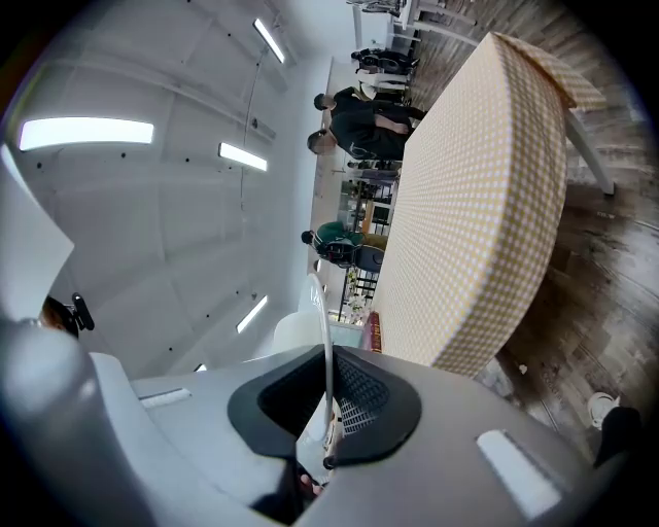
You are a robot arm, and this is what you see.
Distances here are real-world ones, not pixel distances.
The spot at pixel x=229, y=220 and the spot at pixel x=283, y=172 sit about 1.92 m from each other.
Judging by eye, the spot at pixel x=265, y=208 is 4.07 m from the camera.
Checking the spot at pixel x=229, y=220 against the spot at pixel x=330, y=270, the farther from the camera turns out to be the spot at pixel x=330, y=270.
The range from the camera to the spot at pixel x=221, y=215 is 2.81 m.
